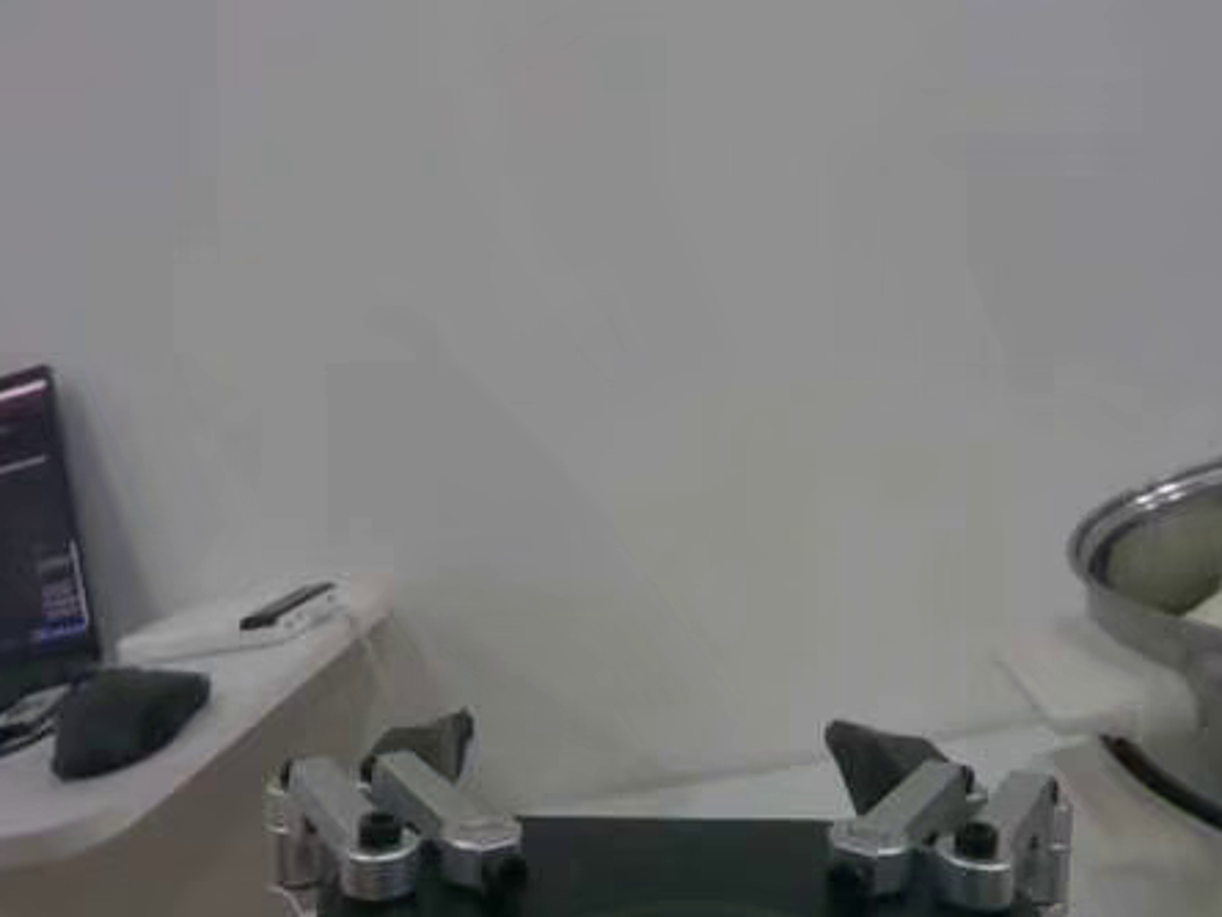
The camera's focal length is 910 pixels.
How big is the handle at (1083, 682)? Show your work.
Real size: about 6.9 cm
Edge pixels: (1014, 641), (1170, 734)
Size in the image = sqrt((1170 - 1014)^2 + (734 - 641)^2) = 182 px
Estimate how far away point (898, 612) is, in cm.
68.5
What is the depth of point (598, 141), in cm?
66.1
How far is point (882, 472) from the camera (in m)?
0.67
